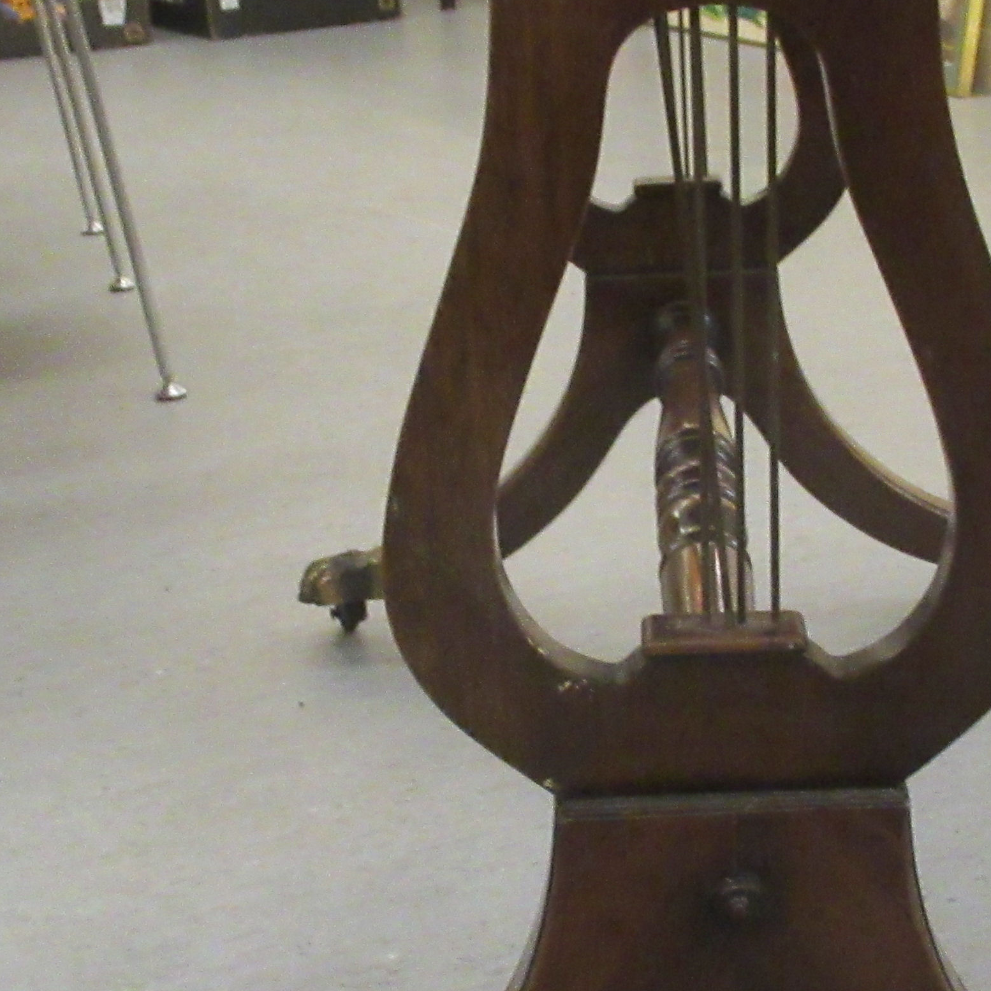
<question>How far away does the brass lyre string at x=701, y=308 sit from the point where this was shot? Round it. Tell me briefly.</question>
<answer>About 4 feet from the camera.</answer>
